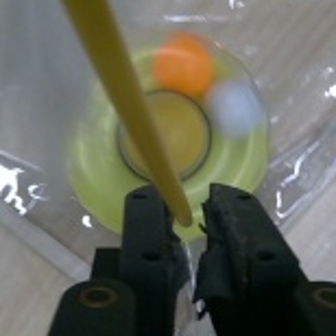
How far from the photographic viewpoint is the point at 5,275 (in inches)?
9.43

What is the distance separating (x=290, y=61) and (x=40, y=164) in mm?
140

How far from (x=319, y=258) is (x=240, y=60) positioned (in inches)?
4.34

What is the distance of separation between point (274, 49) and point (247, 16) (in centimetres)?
2.2

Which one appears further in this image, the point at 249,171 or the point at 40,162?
the point at 40,162

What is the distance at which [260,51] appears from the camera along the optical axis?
25.1cm

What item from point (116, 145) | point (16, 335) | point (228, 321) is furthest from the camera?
point (16, 335)

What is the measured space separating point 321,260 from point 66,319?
0.20 meters

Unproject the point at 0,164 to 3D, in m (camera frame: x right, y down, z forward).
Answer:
(-0.087, -0.002, 0.243)

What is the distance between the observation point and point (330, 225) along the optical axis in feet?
0.81

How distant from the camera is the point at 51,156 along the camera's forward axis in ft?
0.80

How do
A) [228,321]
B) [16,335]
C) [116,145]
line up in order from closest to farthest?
1. [228,321]
2. [116,145]
3. [16,335]

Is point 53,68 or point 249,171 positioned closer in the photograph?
point 249,171

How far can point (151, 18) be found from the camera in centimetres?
25.1

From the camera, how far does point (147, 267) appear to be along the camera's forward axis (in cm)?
8.0

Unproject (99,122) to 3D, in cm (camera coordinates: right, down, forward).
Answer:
(-2.8, -1.8, 19.3)

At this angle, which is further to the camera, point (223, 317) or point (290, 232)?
point (290, 232)

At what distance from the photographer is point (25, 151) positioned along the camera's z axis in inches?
9.59

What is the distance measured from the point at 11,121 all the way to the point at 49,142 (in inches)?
0.88

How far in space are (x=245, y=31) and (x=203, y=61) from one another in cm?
6.9

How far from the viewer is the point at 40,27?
248 mm

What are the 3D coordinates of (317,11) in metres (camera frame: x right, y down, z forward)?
(0.077, -0.080, 0.254)

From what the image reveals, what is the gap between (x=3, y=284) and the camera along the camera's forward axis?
239 mm
